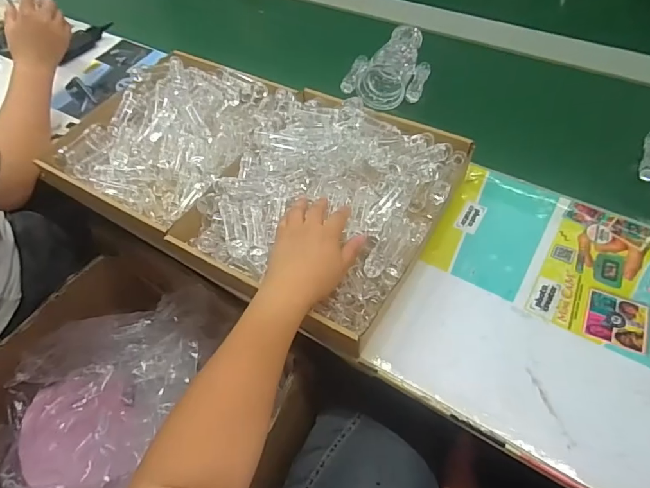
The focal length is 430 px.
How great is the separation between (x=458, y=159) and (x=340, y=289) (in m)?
0.246

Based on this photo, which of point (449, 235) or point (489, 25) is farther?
point (489, 25)

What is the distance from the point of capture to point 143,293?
34.55 inches

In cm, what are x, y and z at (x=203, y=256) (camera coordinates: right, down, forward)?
(-14.2, 1.5, 50.3)

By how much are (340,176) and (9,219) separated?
0.625 meters

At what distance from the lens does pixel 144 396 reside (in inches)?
27.65

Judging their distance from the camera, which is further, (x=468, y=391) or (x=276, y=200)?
(x=276, y=200)

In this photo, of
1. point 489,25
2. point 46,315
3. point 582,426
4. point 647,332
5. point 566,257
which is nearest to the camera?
point 582,426

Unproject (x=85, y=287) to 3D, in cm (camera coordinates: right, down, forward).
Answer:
(-40.7, 7.5, 73.1)

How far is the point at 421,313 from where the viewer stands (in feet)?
1.642

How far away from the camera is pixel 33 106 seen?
0.687 m

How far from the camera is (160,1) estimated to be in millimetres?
1004

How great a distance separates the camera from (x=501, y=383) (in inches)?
17.82

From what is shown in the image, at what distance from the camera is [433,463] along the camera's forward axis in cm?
58.4

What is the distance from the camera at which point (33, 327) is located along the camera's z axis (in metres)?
0.661

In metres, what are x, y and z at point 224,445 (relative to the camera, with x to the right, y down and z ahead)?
(-0.086, 0.172, 0.368)

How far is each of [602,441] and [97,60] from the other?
995mm

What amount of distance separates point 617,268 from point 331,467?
414 mm

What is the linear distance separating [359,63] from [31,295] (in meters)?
0.705

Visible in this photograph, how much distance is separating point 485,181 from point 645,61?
0.444 metres

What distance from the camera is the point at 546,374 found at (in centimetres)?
45.0

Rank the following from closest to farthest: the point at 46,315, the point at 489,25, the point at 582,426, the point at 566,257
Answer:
the point at 582,426 < the point at 566,257 < the point at 46,315 < the point at 489,25

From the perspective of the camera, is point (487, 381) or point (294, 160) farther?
point (294, 160)
